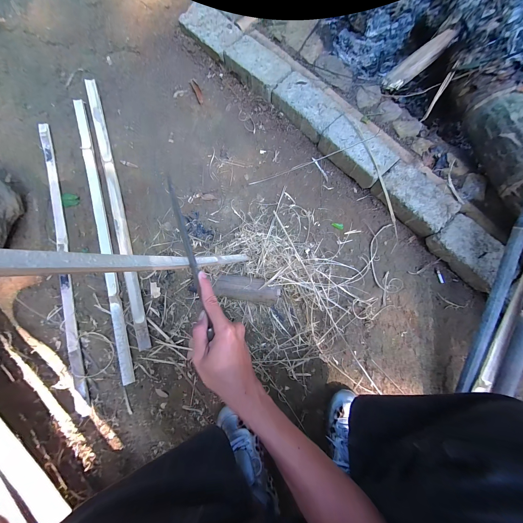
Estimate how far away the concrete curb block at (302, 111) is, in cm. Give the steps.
Opposite edges: (280, 82), (328, 126)
True size ~ 20.2 cm
Apparent size = sqrt((328 - 280)**2 + (126 - 82)**2) = 65 px
Focal length ~ 220 px
Depth = focal length * true size / apparent size = 220 * 20.2 / 65 = 68.4 cm
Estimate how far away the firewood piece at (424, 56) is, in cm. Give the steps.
Opposite edges: (381, 89), (457, 32)
True size ~ 29.1 cm
Apparent size = sqrt((457 - 381)**2 + (89 - 32)**2) = 95 px
Depth = focal length * true size / apparent size = 220 * 29.1 / 95 = 67.4 cm
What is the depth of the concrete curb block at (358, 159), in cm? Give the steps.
Opposite edges: (329, 125), (383, 175)
True size ~ 21.9 cm
Apparent size = sqrt((383 - 329)**2 + (175 - 125)**2) = 74 px
Depth = focal length * true size / apparent size = 220 * 21.9 / 74 = 65.1 cm
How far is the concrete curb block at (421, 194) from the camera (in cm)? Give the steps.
Opposite edges: (386, 172), (444, 226)
True size ~ 23.1 cm
Apparent size = sqrt((444 - 386)**2 + (226 - 172)**2) = 79 px
Depth = focal length * true size / apparent size = 220 * 23.1 / 79 = 64.3 cm
